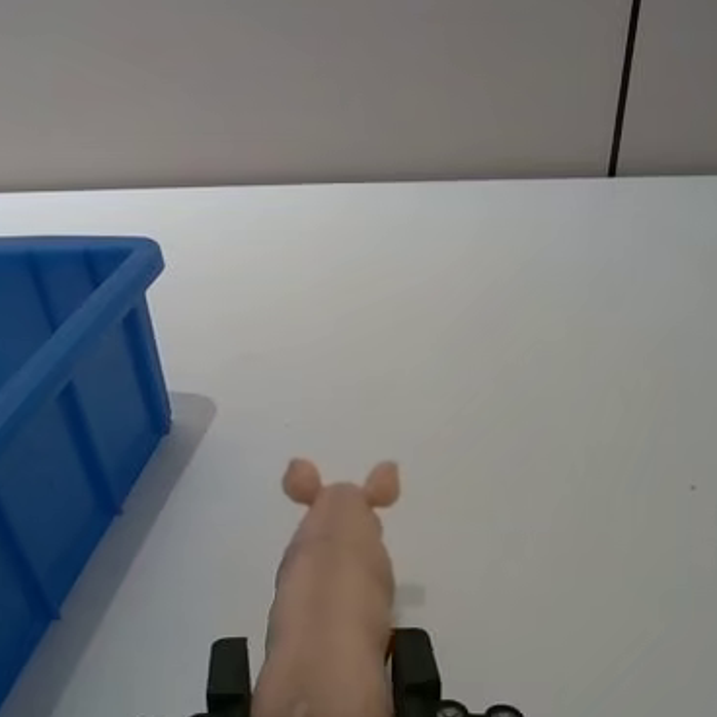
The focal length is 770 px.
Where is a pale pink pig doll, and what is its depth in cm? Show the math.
Pixel: (322, 708)
Endpoints: (266, 639), (387, 641)
Span in the image = sqrt((387 - 266)^2 + (641 - 639)^2) = 121 px
Real span: about 2.6 cm
Distance = focal length * real span / span in the image = 770 * 2.6 / 121 = 16.5 cm
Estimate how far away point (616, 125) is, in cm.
45.3
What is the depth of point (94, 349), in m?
0.233
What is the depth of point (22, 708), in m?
0.208
